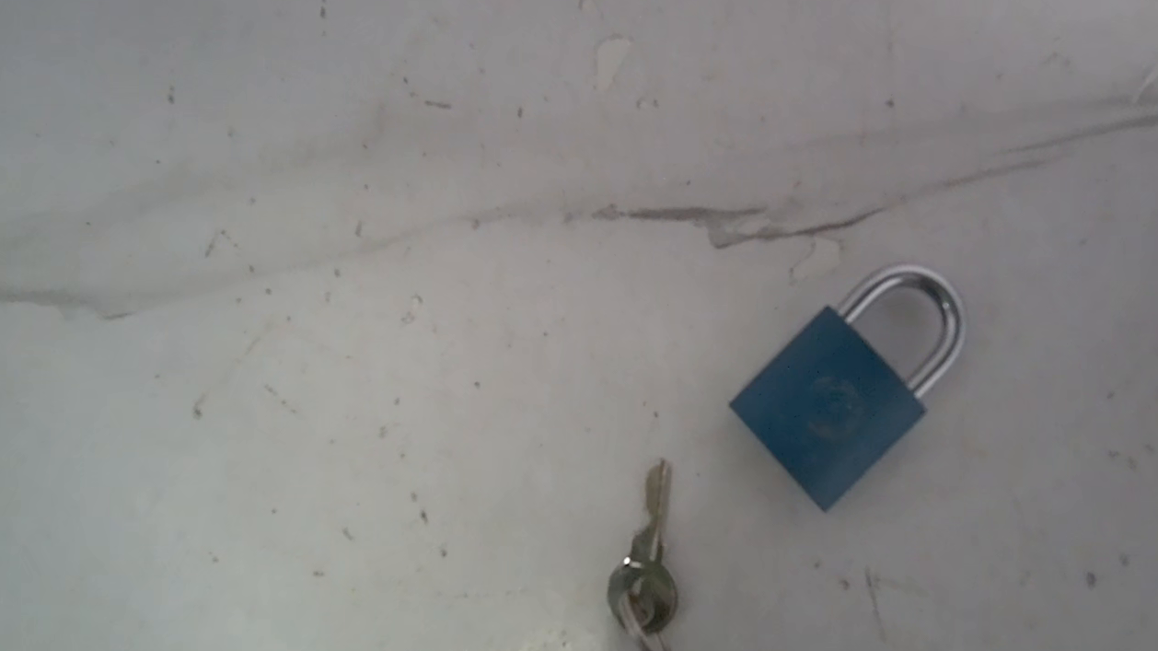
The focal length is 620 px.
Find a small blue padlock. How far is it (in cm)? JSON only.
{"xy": [826, 404], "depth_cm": 10.7}
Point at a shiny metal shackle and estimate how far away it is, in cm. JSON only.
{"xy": [893, 278], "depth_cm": 11.2}
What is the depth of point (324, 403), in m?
0.129
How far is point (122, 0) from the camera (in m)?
0.139
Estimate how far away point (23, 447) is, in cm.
13.7
